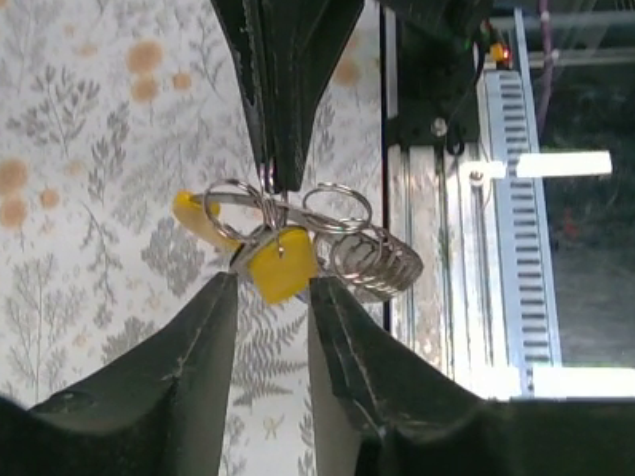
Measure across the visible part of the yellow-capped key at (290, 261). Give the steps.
True size ≈ 2.1 cm
Edge pixels: (256, 284), (312, 247)
Apparent size = √((312 - 256)² + (284 - 247)²) = 67 px
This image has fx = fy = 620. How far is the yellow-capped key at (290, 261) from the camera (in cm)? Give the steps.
Distance from the camera = focal length × true size / apparent size = 620 × 2.1 / 67 = 19.4 cm
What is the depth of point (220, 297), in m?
0.123
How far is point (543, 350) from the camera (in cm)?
47.6
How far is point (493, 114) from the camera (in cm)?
55.7
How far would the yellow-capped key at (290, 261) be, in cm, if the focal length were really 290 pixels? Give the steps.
Distance from the camera = focal length × true size / apparent size = 290 × 2.1 / 67 = 9.1 cm
